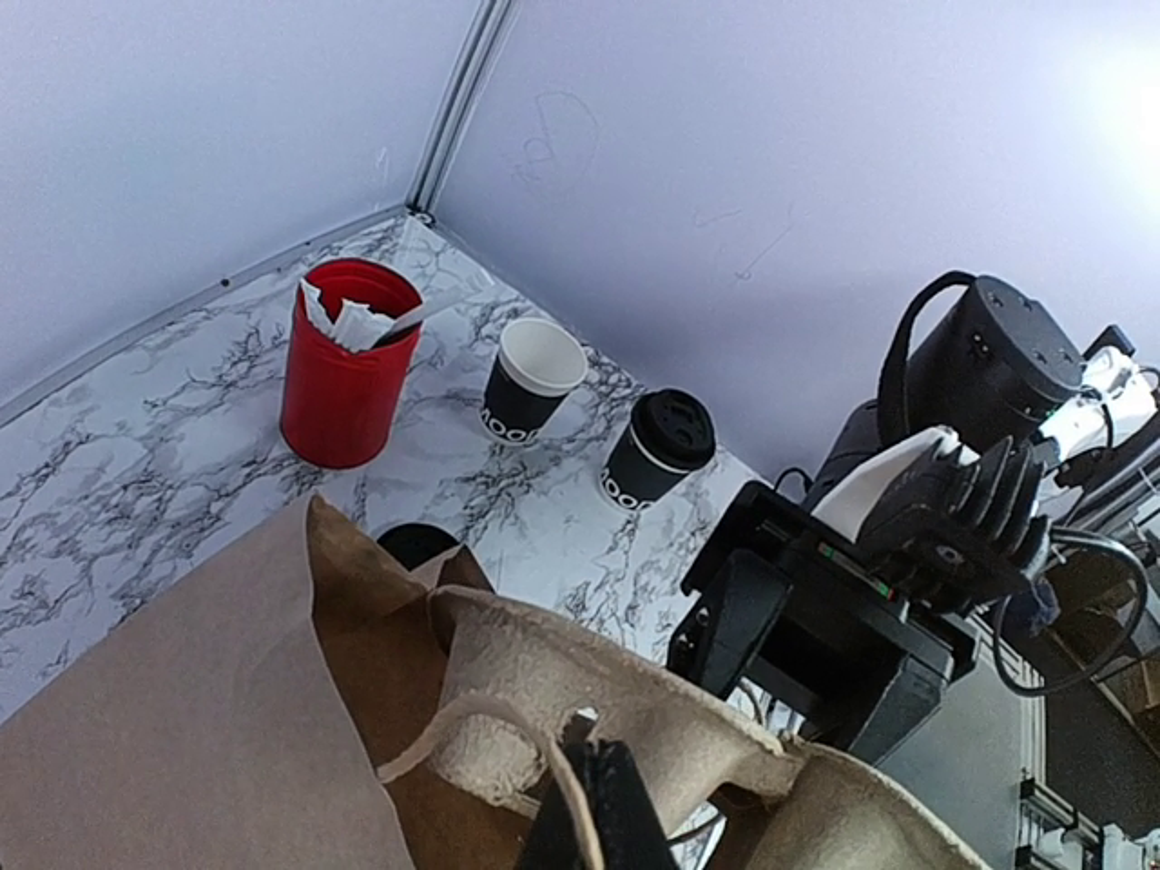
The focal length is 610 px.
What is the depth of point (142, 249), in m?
0.457
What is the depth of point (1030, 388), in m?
0.172
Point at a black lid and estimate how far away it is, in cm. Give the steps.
Location: (671, 421)
Opposite edges: (644, 396), (708, 460)
Apparent size = √((708 − 644)² + (460 − 396)²) = 91 px
Actual size ≈ 8.5 cm
Depth = focal length × actual size ÷ apparent size = 610 × 8.5 ÷ 91 = 57.0 cm
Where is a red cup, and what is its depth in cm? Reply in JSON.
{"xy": [339, 397], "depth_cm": 44.8}
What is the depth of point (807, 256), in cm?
66.6
